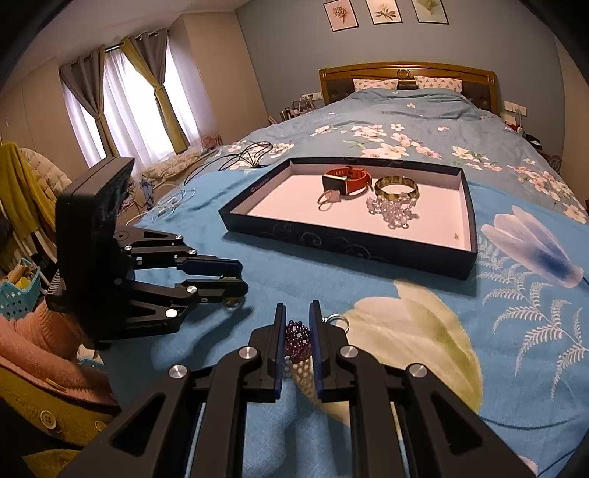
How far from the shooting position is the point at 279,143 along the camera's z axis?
40.58 inches

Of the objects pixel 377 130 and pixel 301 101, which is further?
pixel 301 101

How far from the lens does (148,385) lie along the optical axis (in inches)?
5.84

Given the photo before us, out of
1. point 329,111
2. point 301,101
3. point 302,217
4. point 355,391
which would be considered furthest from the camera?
point 301,101

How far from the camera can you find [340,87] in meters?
1.816

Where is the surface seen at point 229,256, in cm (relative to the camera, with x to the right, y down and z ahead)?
(-8.0, 0.1, 26.2)

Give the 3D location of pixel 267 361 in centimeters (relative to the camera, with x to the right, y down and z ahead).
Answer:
(-1.1, 4.1, 7.9)

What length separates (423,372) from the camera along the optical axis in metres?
0.063

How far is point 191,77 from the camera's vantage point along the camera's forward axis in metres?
1.797

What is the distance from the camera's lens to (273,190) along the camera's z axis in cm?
37.1

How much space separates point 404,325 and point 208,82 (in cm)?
284.5

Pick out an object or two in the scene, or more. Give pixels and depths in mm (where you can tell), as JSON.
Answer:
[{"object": "dark blue tray", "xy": [331, 241], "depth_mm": 215}, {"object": "purple beaded bracelet", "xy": [297, 340]}]

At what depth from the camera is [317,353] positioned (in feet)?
0.273

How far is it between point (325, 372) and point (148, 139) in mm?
2785

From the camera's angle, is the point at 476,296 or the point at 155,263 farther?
the point at 155,263

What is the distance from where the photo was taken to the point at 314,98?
215.9cm

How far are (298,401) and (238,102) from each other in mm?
3002

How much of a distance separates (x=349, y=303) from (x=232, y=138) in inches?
110.14
